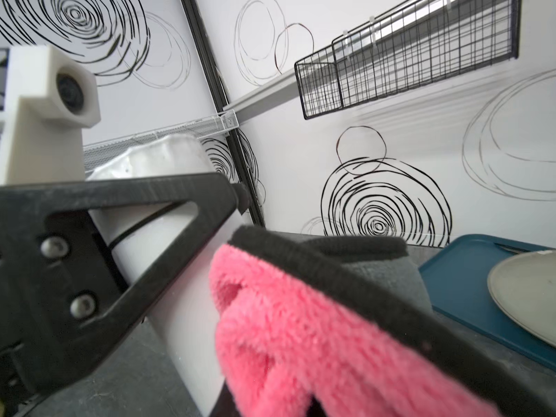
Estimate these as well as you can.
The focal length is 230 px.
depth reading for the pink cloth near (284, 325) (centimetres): 5
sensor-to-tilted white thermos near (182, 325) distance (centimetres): 10
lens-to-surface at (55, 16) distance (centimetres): 49
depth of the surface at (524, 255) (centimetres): 38
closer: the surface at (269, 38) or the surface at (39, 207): surface at (39, 207)
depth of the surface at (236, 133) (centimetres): 81
